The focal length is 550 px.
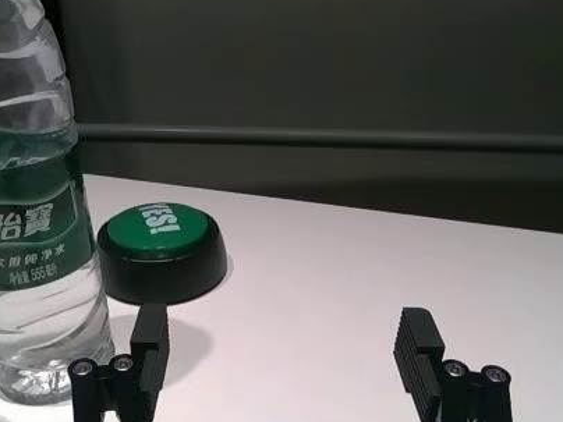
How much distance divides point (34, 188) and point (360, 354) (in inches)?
7.05

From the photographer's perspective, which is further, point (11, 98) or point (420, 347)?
point (11, 98)

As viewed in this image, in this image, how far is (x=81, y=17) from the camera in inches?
33.46

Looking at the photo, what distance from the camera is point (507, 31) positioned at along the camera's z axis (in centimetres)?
81.5

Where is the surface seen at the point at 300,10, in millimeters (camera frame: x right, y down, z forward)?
(26, -289, 821)

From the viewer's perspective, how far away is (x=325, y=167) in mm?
934

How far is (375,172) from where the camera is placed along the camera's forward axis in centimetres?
93.0

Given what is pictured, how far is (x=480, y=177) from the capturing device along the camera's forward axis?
0.918 meters

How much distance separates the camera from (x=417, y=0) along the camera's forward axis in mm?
805

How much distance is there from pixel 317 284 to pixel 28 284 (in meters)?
0.181

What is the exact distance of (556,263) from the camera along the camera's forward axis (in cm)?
37.5

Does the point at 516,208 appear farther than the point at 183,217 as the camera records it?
Yes

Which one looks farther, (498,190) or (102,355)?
(498,190)

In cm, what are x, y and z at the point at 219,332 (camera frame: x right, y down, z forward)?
(-3.4, 6.7, 29.8)

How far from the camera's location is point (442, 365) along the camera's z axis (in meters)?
0.144

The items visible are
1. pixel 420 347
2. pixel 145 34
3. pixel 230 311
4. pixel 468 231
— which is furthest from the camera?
pixel 145 34

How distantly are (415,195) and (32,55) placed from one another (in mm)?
817

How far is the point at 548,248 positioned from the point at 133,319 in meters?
0.288

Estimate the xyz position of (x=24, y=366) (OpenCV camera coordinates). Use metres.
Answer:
(-0.112, 0.068, 0.227)

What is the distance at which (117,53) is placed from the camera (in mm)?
870

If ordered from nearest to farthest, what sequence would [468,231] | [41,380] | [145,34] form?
[41,380]
[468,231]
[145,34]

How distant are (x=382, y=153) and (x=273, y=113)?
188 mm

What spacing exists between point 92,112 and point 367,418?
805 millimetres
